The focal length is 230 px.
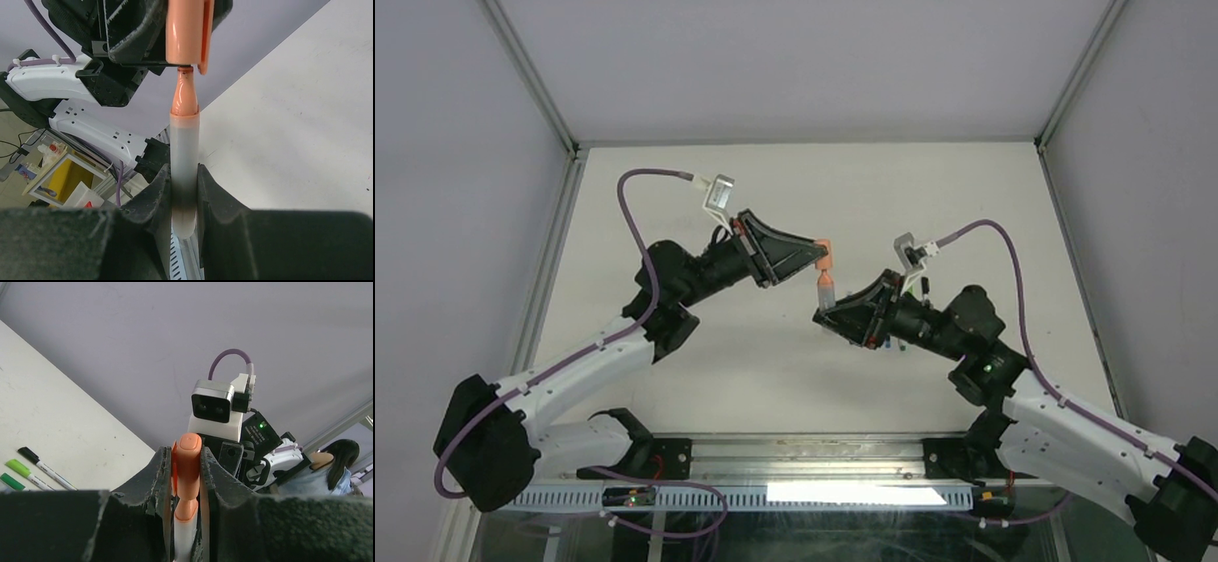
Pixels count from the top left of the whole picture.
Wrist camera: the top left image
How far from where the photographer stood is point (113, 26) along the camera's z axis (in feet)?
0.472

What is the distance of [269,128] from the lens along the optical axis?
504 mm

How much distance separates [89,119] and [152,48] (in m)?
0.380

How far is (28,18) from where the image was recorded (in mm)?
558

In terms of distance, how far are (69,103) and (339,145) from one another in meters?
0.505

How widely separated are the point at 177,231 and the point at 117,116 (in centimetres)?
70.7

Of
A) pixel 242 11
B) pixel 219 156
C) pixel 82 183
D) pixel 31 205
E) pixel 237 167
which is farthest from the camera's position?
pixel 31 205

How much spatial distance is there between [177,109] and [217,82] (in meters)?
0.720

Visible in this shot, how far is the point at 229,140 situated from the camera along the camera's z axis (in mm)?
565

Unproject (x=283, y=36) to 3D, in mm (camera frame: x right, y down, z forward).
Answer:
(320, -352, 748)

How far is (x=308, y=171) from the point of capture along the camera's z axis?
1.253ft

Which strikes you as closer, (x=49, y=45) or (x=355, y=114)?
(x=355, y=114)

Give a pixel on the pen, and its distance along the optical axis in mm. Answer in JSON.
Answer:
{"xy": [183, 157], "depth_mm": 112}

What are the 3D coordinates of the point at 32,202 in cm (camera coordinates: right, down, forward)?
(-192.1, 75.9, 279.1)

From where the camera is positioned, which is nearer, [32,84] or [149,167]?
[32,84]

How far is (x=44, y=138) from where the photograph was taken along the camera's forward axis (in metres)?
0.719

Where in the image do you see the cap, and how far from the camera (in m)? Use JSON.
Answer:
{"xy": [185, 28], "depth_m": 0.085}

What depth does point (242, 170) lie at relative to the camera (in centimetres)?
48.1

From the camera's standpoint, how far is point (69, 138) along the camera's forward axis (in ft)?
2.388
